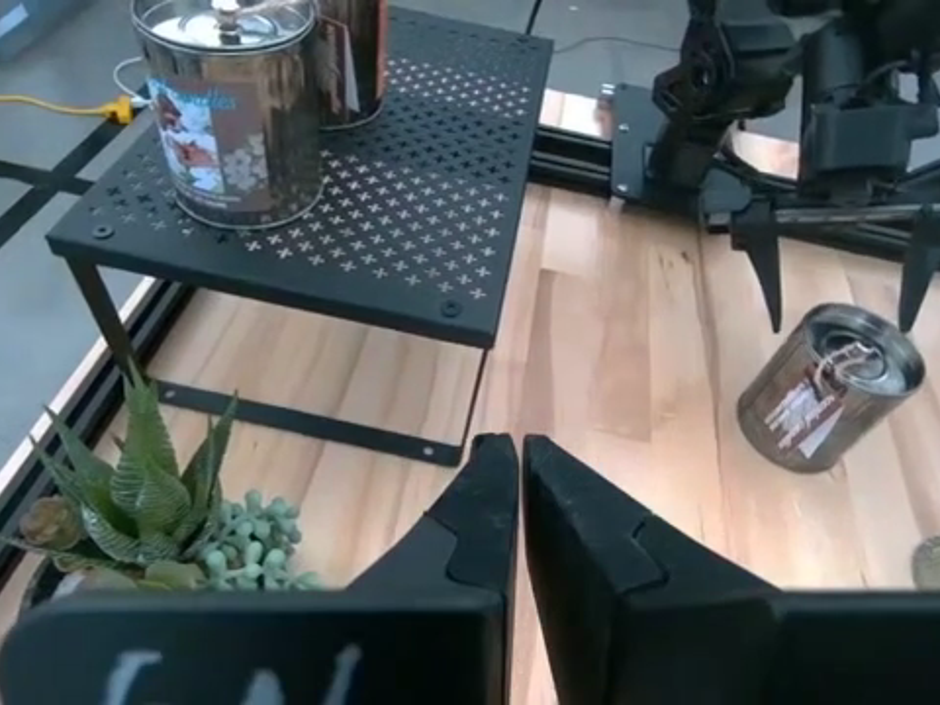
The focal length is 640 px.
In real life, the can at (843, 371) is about 11.4 centimeters long.
